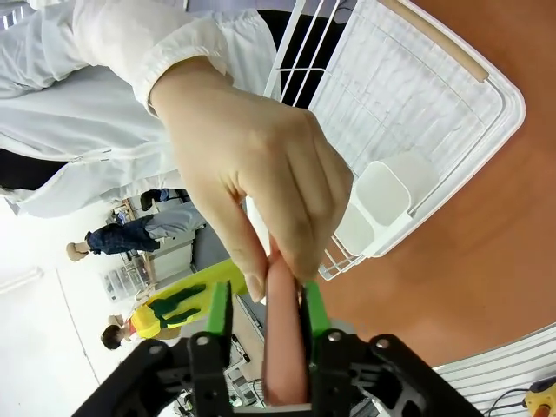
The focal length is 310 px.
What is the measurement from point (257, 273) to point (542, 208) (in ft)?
1.27

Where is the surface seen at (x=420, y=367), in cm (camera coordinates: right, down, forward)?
(5.3, 5.7, 10.0)

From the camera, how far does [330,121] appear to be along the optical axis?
620 mm

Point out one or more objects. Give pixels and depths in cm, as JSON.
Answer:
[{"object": "pink stick", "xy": [283, 348], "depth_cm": 12.9}]

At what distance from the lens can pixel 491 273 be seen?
416mm

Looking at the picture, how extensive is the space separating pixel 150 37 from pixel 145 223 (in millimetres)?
2809

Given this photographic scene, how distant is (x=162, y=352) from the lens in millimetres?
113

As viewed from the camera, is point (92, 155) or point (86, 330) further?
point (86, 330)

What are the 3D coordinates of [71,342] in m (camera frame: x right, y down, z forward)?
(-3.385, 2.094, 4.071)

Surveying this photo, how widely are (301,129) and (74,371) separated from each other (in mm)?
5503

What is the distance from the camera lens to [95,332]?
442.6 centimetres

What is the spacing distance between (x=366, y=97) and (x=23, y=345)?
5.79 metres

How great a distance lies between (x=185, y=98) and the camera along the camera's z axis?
20.6cm

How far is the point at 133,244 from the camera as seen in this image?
2622mm

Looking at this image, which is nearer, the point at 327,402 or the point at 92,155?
the point at 327,402

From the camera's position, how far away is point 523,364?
0.46m

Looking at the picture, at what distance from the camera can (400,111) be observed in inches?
18.61

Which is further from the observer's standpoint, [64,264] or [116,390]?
[64,264]
